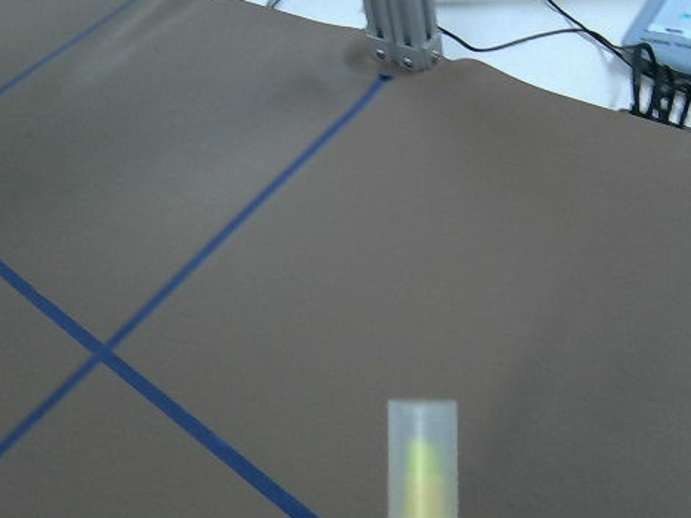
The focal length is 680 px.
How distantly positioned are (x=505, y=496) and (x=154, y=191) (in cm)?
39.7

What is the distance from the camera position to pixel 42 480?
1.453ft

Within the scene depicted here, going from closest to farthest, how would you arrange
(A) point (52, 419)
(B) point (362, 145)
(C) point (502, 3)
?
(A) point (52, 419)
(B) point (362, 145)
(C) point (502, 3)

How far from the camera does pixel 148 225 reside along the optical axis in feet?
1.906

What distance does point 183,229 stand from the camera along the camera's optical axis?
22.43 inches

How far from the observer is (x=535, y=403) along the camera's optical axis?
40.7 centimetres

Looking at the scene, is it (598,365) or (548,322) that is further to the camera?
(548,322)

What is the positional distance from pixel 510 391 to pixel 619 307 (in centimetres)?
9.4

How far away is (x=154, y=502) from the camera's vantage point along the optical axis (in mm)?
417

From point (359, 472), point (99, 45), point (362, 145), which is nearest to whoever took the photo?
point (359, 472)

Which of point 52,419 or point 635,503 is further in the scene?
point 52,419

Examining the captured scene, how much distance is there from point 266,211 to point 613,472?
0.326 meters

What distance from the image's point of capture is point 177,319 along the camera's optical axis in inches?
19.94

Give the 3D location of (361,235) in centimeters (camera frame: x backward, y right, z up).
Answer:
(-52.4, 1.2, 1.8)

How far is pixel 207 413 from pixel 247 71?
388 millimetres

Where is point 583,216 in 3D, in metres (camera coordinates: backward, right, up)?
(-0.491, 0.173, 0.031)

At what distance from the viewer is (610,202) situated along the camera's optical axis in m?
0.493

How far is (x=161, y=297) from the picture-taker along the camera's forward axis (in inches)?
20.64

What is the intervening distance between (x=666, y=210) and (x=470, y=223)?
0.139 meters

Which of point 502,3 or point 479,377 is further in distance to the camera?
point 502,3

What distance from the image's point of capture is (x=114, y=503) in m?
0.422

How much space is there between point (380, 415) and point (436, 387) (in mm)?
39

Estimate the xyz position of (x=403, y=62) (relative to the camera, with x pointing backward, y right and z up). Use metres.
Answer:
(-0.639, 0.055, 0.185)
